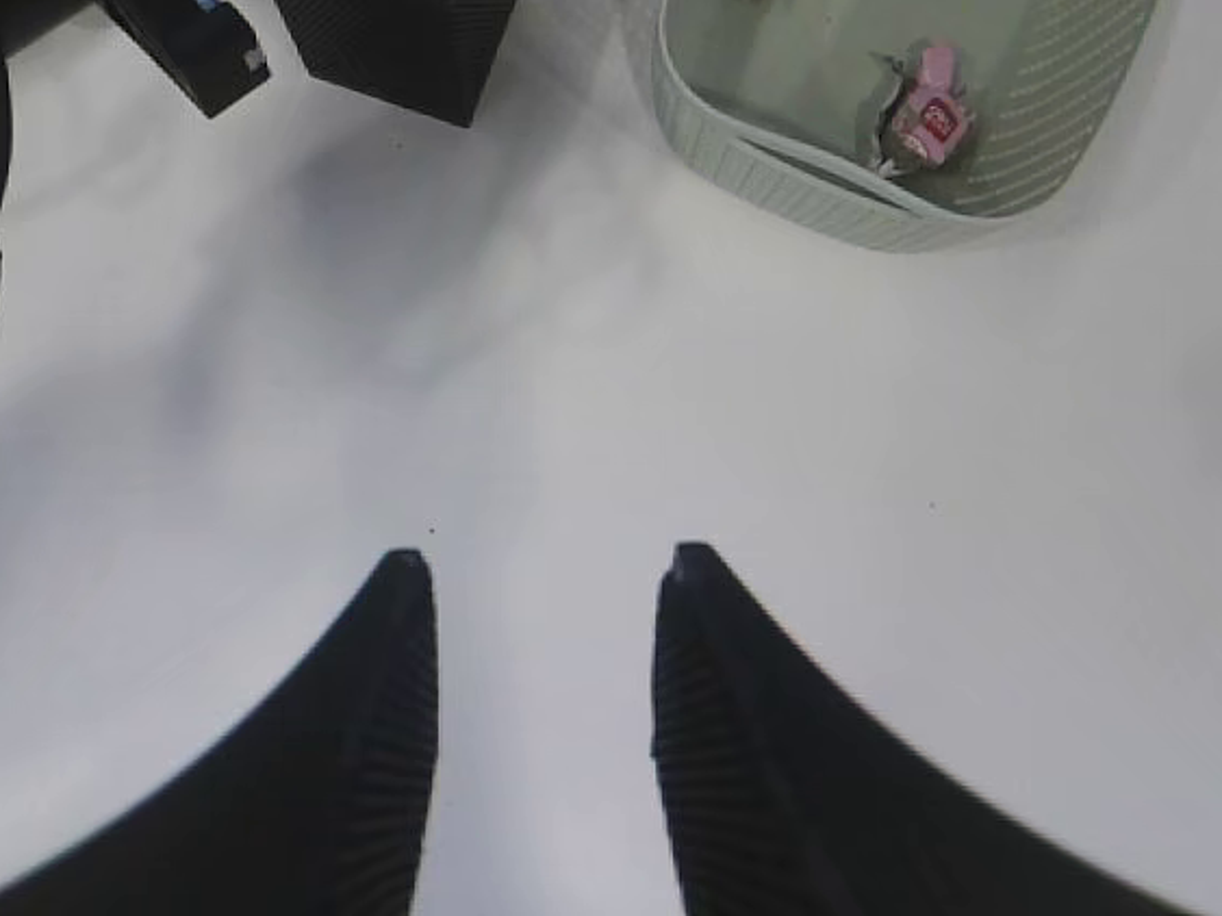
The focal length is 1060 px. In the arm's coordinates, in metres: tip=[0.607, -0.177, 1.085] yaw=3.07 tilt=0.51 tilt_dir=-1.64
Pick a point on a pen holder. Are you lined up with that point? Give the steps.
Pen holder: pixel (411, 46)
Spot straight below the gripper: (524, 480)
Gap right in the picture ≈ -0.039 m
Gap up in the picture ≈ 0.157 m
Picture right, in the arm's axes = (cos(yaw), sin(yaw)) = (cos(3.07), sin(3.07)) = (-0.997, 0.072)
Picture up, in the arm's axes = (-sin(yaw), cos(yaw)) = (-0.072, -0.997)
Move = gap right × picture right + gap up × picture up = -0.039 × (-0.997, 0.072) + 0.157 × (-0.072, -0.997) = (0.028, -0.159) m
Target = tip + move = (0.607, -0.177) + (0.028, -0.159) = (0.635, -0.336) m
Length of the move = √(0.028² + (-0.159)²) = 0.161 m
Lined up (within 0.02 m)? 0.161 ≥ 0.02, so no
